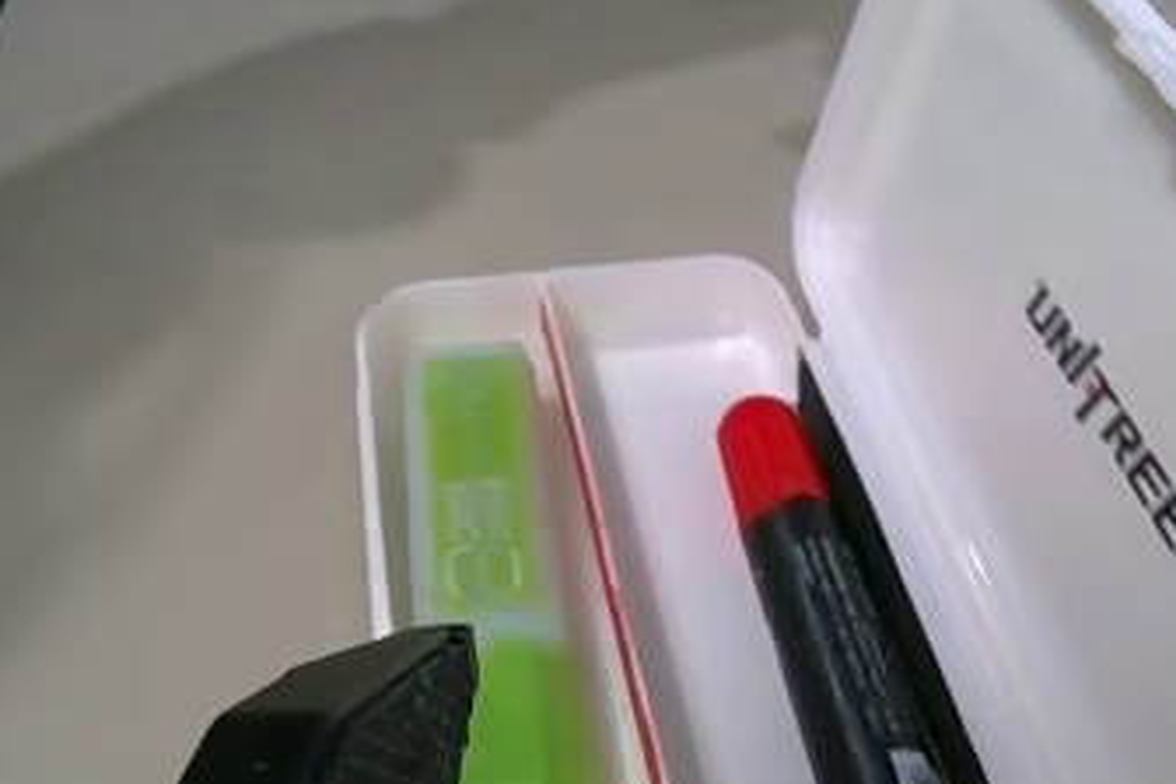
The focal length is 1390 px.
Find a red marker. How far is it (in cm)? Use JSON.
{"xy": [869, 715], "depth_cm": 20.0}
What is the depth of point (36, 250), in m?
0.298
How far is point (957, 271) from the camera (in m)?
0.229
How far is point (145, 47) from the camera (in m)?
0.357
